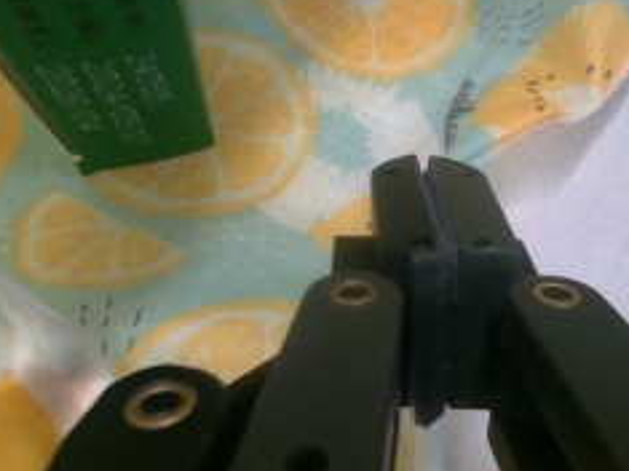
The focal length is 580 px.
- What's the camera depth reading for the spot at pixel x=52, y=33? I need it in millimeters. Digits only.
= 94
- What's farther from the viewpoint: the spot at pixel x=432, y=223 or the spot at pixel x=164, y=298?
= spot at pixel x=164, y=298
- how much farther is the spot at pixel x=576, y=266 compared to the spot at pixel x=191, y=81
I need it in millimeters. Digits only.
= 21
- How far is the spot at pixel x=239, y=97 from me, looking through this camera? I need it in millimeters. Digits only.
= 138
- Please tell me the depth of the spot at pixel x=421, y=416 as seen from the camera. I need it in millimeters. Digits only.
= 88
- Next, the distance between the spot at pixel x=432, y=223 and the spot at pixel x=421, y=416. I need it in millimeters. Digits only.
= 30
